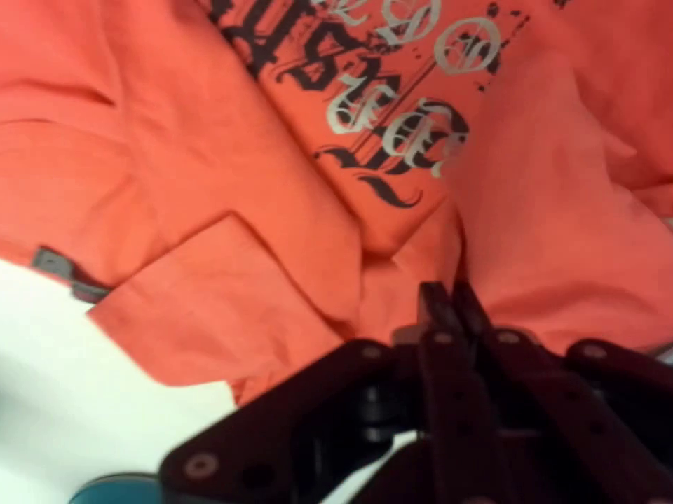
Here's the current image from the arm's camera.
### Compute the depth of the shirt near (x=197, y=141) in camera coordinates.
approx. 222 mm

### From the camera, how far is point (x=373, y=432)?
approx. 123 mm

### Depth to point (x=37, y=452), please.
approx. 364 mm

